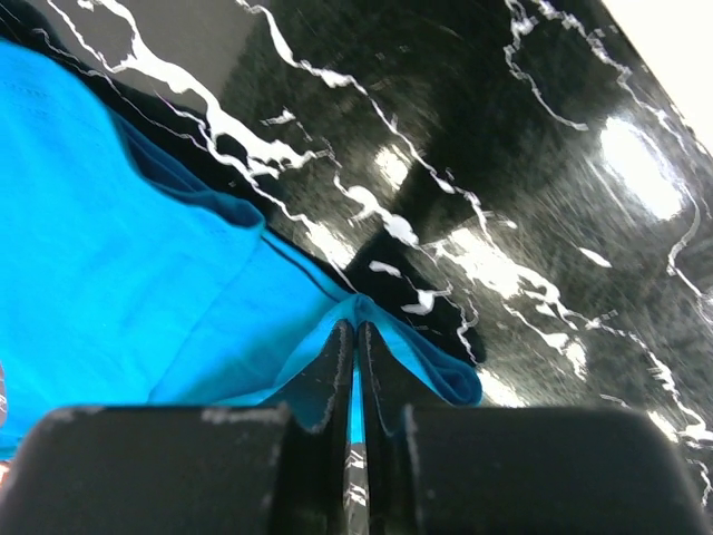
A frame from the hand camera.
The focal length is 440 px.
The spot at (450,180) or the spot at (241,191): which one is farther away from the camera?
spot at (241,191)
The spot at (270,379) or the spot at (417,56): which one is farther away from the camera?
spot at (270,379)
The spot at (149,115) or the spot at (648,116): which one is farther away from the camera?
spot at (149,115)
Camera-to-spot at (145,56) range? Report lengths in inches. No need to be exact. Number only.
5
